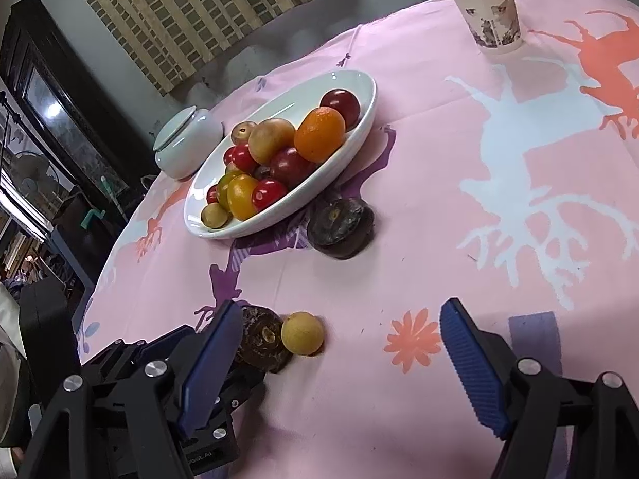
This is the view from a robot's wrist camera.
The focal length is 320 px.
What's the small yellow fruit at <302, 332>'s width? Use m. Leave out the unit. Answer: 0.025
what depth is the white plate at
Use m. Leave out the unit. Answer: 0.397
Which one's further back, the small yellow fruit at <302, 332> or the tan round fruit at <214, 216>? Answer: tan round fruit
